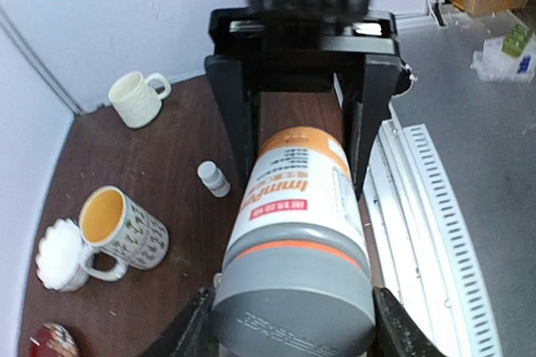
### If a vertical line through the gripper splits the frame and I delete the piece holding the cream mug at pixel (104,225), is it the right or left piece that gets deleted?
left

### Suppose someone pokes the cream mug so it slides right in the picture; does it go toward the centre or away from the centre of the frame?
toward the centre

